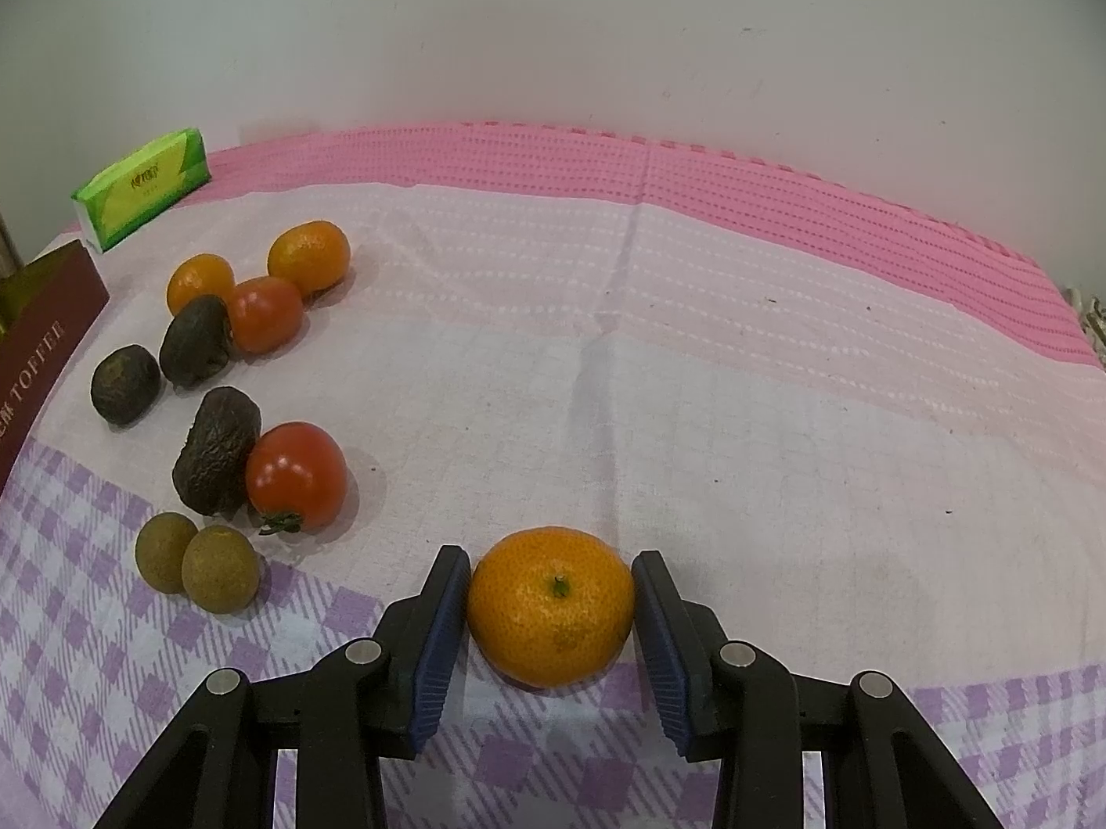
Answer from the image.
(1) Which side of the red tomato at column 295, row 469 is the orange at column 552, row 593 on, right or left?
Solution: Right
(2) If the orange at column 552, row 593 stays put and the red tomato at column 295, row 469 is nudged so they separate, which way is the red tomato at column 295, row 469 nudged, left or right, as the camera sees it?
Solution: Left
(3) Tapping the dark fruit at column 208, row 476 on its left edge sends it which way, away from the centre or toward the centre of the image?
Solution: Toward the centre
